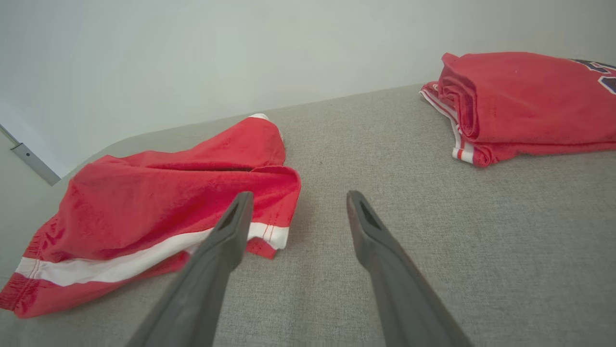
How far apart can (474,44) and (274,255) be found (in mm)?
567

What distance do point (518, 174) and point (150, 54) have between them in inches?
30.05

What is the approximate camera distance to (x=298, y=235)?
192mm

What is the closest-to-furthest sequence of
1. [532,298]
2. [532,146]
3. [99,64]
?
[532,298] → [532,146] → [99,64]

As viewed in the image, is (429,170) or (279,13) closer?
(429,170)

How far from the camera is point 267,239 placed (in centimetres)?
16.2

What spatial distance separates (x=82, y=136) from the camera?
795 mm

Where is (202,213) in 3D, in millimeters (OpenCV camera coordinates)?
(-89, 20, 197)

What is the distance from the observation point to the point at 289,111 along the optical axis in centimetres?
39.6

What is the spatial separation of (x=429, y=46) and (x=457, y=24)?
0.188 ft

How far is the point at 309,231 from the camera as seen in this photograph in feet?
0.63

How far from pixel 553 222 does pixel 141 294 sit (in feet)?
1.02

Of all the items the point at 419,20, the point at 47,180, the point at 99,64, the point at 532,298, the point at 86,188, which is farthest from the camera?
the point at 47,180

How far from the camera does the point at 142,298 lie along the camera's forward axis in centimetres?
18.4

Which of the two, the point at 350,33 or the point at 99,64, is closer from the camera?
the point at 350,33

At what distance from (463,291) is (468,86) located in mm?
182

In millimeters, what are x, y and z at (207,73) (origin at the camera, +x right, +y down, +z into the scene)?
(-251, -292, 586)

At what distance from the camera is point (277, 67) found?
55.2cm

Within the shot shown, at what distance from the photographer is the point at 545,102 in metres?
0.19

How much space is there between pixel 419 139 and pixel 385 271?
21.4 centimetres

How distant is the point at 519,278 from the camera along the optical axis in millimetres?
133

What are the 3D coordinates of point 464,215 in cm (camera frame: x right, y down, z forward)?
(11.6, 1.9, 17.0)
